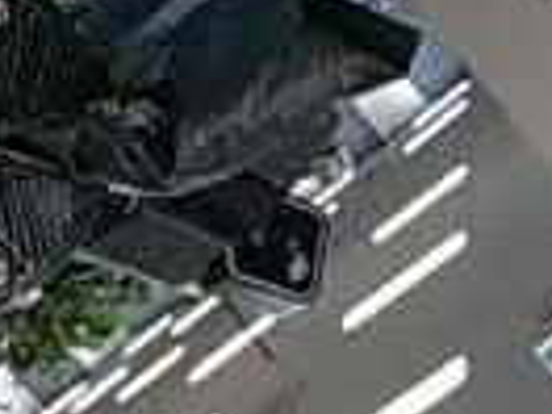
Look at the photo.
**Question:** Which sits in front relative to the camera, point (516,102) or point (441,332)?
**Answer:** point (516,102)

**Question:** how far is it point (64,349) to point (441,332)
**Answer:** approx. 4.19 m

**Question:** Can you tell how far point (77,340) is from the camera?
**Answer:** approx. 7.90 m

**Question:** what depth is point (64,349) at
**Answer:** approx. 7.93 m

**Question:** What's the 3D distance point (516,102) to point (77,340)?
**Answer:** approx. 6.10 m

